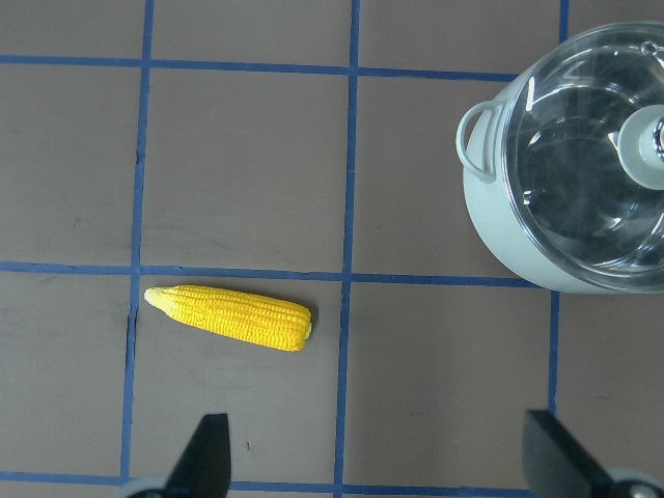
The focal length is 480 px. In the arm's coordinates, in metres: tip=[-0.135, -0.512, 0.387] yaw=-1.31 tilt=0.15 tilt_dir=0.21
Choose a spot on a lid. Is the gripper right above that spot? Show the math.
Lid: pixel (584, 163)
Where the gripper would land: (344, 315)
Gap right in the image ≈ 0.252 m
Gap up in the image ≈ 0.162 m
Image right, in the arm's axes = (cos(yaw), sin(yaw)) = (cos(-1.31), sin(-1.31)) = (0.258, -0.966)
Image up, in the arm's axes = (-sin(yaw), cos(yaw)) = (0.966, 0.258)
Move = gap right × image right + gap up × image up = 0.252 × (0.258, -0.966) + 0.162 × (0.966, 0.258) = (0.222, -0.202) m
New position = tip + move = (-0.135, -0.512) + (0.222, -0.202) = (0.087, -0.714) m
Distance to move = √(0.222² + (-0.202)²) = 0.300 m
Lined up (within 0.02 m)? 0.300 ≥ 0.02, so no
